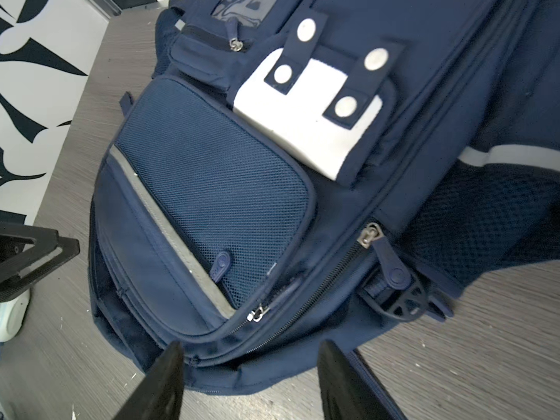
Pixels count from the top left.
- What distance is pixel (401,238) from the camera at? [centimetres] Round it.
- about 18 centimetres
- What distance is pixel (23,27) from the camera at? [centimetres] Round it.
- about 45 centimetres
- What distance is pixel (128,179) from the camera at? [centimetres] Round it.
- about 25 centimetres
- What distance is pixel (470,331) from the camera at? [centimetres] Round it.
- about 20 centimetres
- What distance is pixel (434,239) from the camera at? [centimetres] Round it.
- about 17 centimetres
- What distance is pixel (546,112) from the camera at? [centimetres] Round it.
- about 15 centimetres
